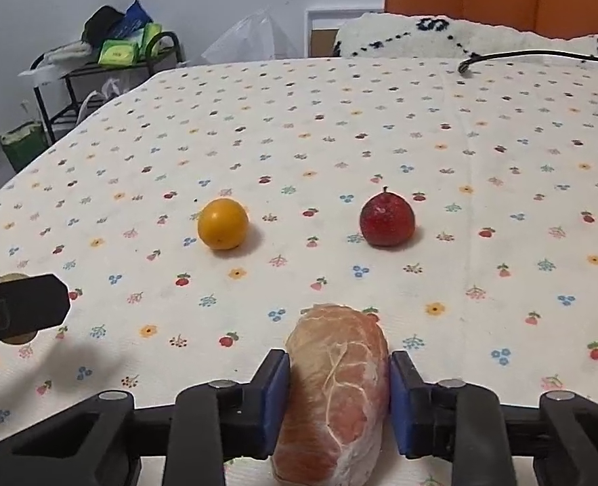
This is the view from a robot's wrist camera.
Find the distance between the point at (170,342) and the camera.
I'd say 19.9 cm.
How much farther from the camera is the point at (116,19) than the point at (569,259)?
About 144.8 cm.
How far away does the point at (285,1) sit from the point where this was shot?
It's about 160.3 cm away.
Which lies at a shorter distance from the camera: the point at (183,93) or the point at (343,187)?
The point at (343,187) is closest.
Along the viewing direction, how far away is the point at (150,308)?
Around 21.6 cm.
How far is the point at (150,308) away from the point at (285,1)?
approx 163.2 cm
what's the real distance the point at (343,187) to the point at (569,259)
~12.5 cm
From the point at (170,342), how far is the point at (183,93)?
The distance is about 30.1 cm.
